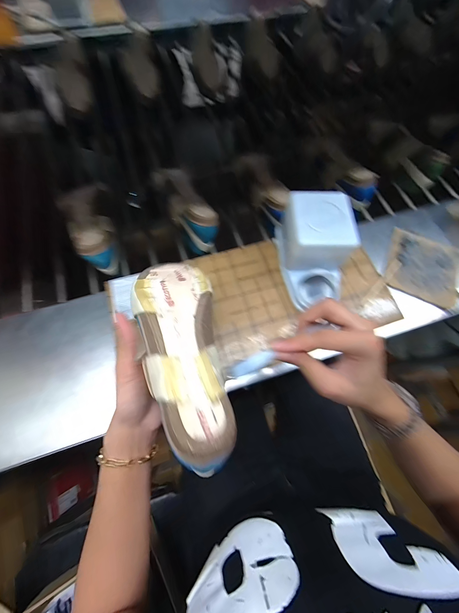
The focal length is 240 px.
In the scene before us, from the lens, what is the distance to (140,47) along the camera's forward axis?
708mm

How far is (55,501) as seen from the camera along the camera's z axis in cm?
73.8

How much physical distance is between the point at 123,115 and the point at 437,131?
3.129 feet

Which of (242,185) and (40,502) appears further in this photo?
(40,502)

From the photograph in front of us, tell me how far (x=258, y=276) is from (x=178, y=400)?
11.80 inches

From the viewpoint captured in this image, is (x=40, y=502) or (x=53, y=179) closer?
(x=53, y=179)

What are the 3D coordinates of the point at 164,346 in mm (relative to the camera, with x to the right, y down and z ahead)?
(-63, 39, 235)

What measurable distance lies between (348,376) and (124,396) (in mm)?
223

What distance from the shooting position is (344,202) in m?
0.39

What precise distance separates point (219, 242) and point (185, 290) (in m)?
0.36

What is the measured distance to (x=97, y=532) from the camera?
25.4cm

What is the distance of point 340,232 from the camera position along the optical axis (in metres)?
0.37

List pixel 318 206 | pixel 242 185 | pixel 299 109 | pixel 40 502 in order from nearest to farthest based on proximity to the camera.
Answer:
pixel 318 206
pixel 242 185
pixel 40 502
pixel 299 109

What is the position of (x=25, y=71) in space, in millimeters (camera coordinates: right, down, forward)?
(-661, -761, 780)

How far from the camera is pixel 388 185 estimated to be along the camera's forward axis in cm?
64.6

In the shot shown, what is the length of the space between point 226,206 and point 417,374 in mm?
1098

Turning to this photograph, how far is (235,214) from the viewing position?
57.6cm

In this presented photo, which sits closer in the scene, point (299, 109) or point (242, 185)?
point (242, 185)

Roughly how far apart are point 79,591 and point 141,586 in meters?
0.06

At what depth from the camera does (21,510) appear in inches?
23.41

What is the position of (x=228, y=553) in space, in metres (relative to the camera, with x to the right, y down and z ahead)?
(-0.001, 0.212, 0.207)

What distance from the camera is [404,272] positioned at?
0.47m

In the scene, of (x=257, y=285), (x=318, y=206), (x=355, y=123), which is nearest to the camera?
(x=318, y=206)
